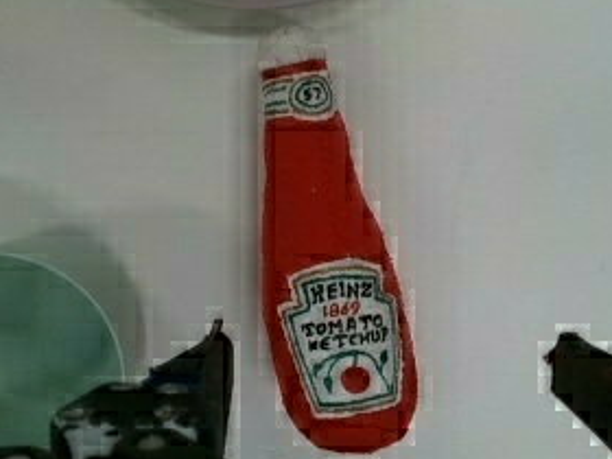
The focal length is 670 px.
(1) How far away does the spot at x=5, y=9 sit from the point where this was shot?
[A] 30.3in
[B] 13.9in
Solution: B
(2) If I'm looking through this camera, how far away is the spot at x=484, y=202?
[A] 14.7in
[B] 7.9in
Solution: A
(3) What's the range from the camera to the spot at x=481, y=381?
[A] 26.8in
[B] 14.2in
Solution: B
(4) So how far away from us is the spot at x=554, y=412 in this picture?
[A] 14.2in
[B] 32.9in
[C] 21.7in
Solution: A
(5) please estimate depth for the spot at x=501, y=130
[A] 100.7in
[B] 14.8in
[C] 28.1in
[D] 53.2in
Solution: B
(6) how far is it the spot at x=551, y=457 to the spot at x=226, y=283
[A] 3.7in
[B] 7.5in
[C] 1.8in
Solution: B
